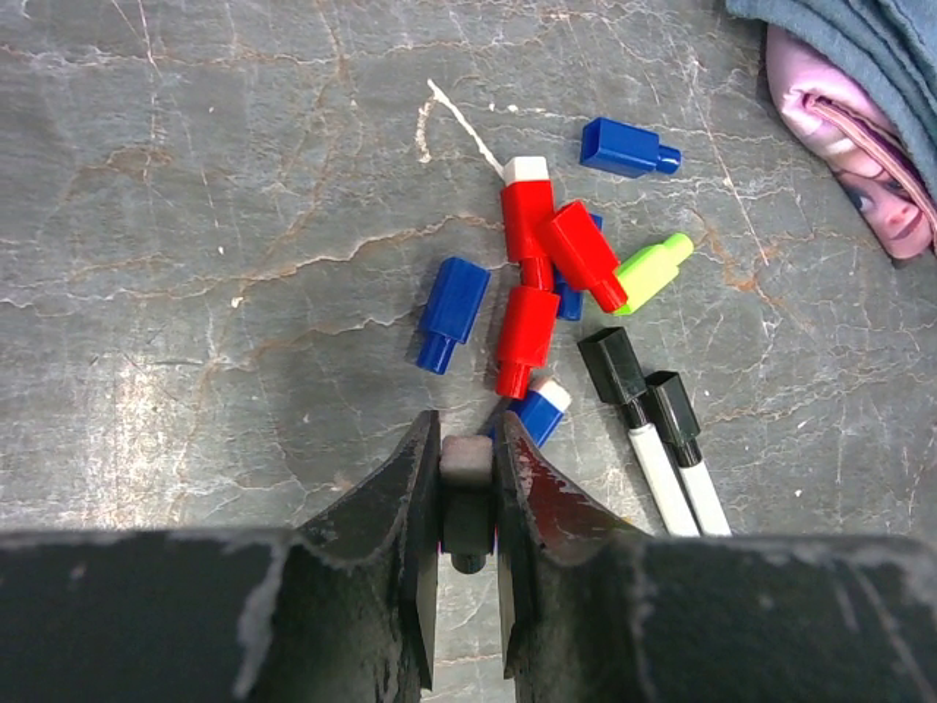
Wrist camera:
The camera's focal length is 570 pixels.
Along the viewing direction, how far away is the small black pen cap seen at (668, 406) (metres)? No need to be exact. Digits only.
0.19

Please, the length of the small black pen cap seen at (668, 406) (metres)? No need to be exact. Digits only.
0.03

